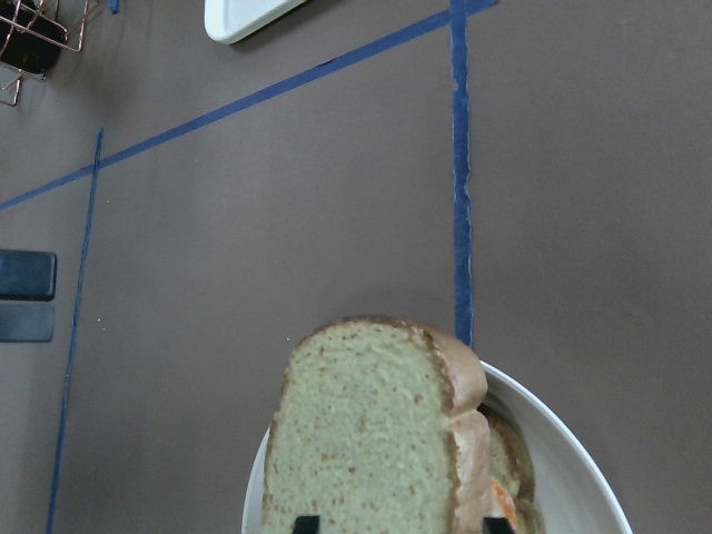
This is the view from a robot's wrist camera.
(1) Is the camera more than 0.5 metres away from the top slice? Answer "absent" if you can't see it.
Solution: No.
